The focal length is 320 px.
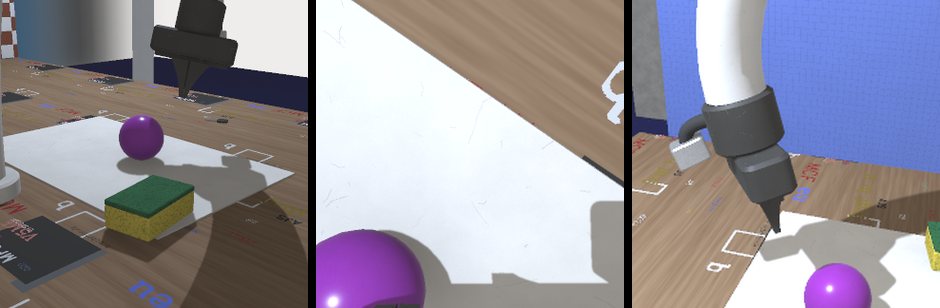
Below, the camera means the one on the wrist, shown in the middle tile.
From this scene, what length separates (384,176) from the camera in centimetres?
18.2

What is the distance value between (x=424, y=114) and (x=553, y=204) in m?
0.08

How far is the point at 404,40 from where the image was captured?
0.15 metres

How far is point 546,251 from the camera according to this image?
17.4 centimetres

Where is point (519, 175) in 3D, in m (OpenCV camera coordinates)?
(0.025, 0.011, 0.163)

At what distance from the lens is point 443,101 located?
160 millimetres

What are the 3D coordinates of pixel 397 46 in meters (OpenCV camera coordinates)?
(-0.033, -0.050, 0.157)

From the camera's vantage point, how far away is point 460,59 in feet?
0.51

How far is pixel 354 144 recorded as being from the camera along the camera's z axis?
0.18 meters

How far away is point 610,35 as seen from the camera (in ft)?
0.44

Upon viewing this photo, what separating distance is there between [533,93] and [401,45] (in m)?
0.07

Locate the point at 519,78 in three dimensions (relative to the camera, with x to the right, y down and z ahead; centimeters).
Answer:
(2.3, -3.5, 15.0)

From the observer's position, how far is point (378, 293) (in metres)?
0.14

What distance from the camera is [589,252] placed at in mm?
168
